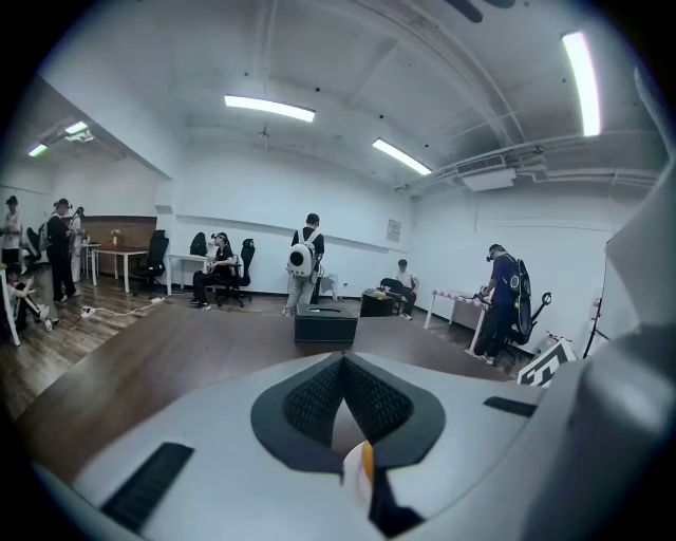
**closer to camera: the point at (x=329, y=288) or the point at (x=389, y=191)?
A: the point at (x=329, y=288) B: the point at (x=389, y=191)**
A

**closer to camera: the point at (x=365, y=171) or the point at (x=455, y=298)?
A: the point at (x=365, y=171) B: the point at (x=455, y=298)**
B

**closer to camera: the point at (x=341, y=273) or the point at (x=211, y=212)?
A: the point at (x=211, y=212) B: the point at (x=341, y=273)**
A

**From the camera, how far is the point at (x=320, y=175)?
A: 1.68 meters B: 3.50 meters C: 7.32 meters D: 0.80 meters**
B

